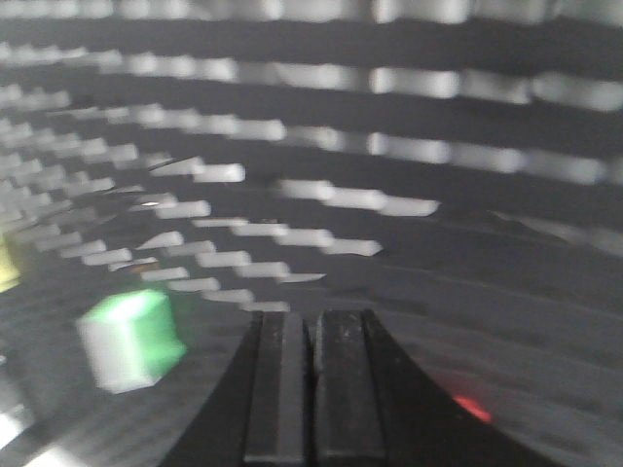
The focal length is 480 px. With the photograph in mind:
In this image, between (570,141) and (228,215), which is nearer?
(570,141)

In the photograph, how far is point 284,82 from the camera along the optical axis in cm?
14.4

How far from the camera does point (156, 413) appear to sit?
254mm

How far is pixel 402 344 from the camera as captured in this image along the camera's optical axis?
0.538 ft

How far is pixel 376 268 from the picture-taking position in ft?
0.51

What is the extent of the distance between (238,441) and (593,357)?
0.364 ft

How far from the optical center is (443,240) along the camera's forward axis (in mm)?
141

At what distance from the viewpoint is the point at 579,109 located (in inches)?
4.43

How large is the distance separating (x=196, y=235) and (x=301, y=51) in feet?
0.28

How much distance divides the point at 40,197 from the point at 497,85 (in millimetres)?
205

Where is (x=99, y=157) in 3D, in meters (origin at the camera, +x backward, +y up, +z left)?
(-0.196, 0.024, 0.085)

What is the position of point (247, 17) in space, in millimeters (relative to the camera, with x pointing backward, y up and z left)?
(-142, 58, 19)

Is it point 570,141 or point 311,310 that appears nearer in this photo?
point 570,141

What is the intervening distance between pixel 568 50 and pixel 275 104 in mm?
79

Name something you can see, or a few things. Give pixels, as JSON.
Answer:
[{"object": "red switch", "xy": [471, 408]}]

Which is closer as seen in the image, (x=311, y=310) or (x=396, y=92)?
(x=396, y=92)

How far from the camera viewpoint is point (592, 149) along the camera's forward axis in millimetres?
114

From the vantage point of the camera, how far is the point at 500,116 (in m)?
0.12
